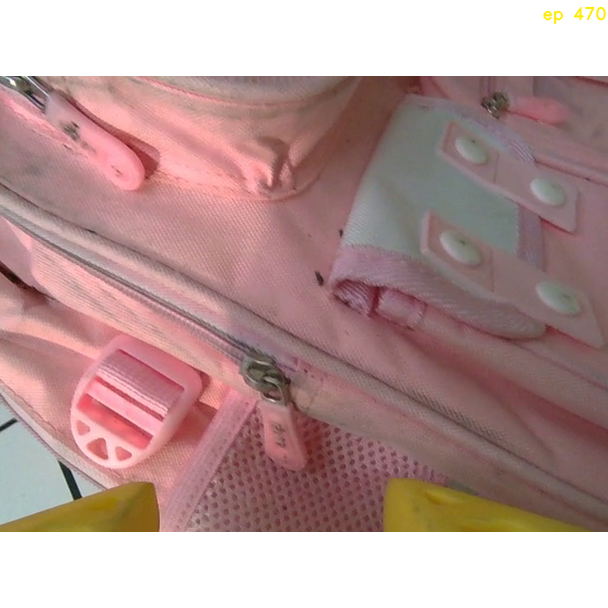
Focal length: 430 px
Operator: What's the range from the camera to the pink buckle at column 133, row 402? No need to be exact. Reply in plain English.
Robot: Relative to the camera, the pink buckle at column 133, row 402 sits at a depth of 13 cm.
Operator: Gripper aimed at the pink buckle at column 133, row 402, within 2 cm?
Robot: No
